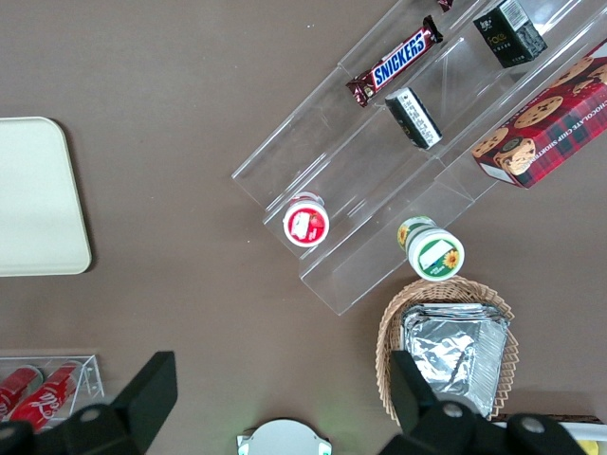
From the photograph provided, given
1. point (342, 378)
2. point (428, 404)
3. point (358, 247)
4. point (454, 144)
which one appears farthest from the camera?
point (342, 378)

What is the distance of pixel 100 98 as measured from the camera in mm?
545

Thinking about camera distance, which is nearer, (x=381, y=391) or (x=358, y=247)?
(x=358, y=247)

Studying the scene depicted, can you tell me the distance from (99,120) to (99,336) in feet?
1.203

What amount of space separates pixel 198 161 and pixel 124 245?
188mm

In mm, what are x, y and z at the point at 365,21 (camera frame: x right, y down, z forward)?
(77, -280, 520)

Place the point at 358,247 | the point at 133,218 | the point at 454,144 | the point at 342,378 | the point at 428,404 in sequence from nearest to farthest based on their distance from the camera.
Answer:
the point at 428,404
the point at 454,144
the point at 358,247
the point at 133,218
the point at 342,378

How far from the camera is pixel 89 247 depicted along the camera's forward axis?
1.998 feet

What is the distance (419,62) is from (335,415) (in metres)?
0.612

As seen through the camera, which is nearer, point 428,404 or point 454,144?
point 428,404

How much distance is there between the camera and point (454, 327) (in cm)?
58.0

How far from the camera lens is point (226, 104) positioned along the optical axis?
54.8 centimetres

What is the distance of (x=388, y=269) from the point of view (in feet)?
1.710

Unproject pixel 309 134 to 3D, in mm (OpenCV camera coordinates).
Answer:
(0, -135, 559)

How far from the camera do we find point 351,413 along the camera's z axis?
698 mm

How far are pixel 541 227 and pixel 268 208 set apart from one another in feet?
1.407

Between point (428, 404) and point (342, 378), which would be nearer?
point (428, 404)

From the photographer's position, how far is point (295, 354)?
0.663 meters

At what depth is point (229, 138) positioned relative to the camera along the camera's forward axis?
22.15 inches

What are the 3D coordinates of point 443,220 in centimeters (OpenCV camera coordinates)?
(17.5, -0.6, 49.2)

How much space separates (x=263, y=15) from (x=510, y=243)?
0.505 meters

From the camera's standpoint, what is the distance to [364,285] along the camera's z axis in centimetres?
52.5

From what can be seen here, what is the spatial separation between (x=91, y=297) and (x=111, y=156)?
9.61 inches
